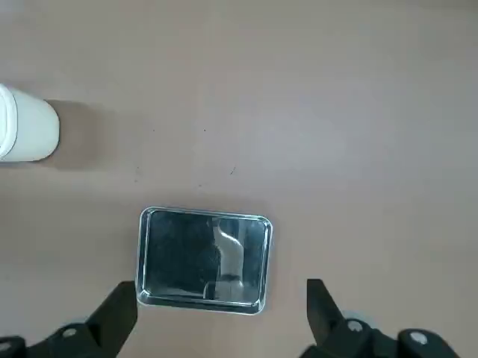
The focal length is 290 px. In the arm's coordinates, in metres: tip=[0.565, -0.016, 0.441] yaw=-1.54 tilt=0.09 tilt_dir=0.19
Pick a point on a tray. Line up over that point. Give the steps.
Tray: at (205, 257)
Spot straight below the gripper: (239, 201)
Error right in the picture: about -0.070 m
Error up in the picture: about -0.113 m
Picture right, in the arm's axes = (cos(yaw), sin(yaw)) = (cos(-1.54), sin(-1.54)) = (0.031, -1.000)
Picture up, in the arm's axes = (-sin(yaw), cos(yaw)) = (1.000, 0.031)
Move = error right * picture right + error up * picture up = -0.070 * (0.031, -1.000) + (-0.113) * (1.000, 0.031) = (-0.115, 0.066) m
New position = tip + move = (0.565, -0.016) + (-0.115, 0.066) = (0.450, 0.050) m
Length of the move = sqrt((-0.115)^2 + 0.066^2) = 0.133 m
Already lined up (within 0.02 m)? 0.133 >= 0.02, so no
